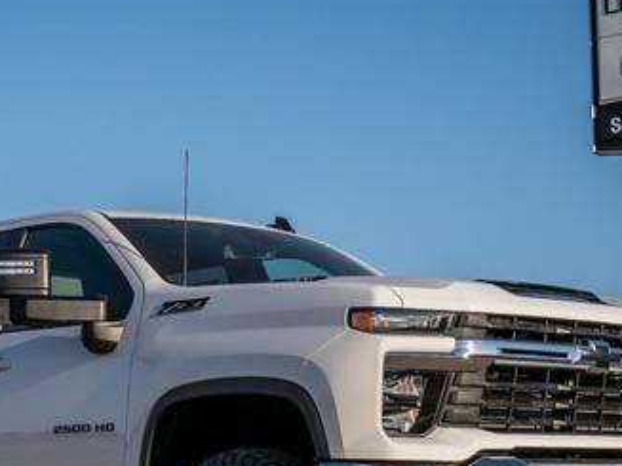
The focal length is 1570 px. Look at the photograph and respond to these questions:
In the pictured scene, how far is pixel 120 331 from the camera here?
7091mm

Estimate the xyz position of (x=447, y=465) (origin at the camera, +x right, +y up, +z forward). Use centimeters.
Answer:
(53, -90, 609)

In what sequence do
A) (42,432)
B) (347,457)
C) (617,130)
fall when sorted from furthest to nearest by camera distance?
(617,130)
(42,432)
(347,457)

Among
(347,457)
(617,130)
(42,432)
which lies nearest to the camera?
(347,457)

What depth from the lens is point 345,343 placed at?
20.2ft

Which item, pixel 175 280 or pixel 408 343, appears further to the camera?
pixel 175 280

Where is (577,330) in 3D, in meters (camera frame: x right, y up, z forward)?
(1.13, -0.41, 6.75)

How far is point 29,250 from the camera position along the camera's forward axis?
7291 mm

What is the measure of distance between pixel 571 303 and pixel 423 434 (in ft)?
3.46

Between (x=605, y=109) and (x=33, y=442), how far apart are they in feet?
62.1

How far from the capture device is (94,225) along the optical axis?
7637mm

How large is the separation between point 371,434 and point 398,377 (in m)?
0.26

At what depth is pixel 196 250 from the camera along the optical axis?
7713 mm

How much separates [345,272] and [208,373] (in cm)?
171

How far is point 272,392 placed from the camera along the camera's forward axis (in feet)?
20.8

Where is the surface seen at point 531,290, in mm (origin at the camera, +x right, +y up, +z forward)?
(945, -246, 6797)

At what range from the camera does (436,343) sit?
6.19 meters

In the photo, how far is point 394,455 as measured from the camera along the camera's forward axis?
6027 millimetres

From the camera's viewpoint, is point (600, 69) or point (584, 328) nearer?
point (584, 328)

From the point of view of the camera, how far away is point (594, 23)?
25.3 m

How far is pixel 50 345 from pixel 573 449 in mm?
2508

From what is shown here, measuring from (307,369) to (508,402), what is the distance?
83cm

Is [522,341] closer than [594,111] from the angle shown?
Yes
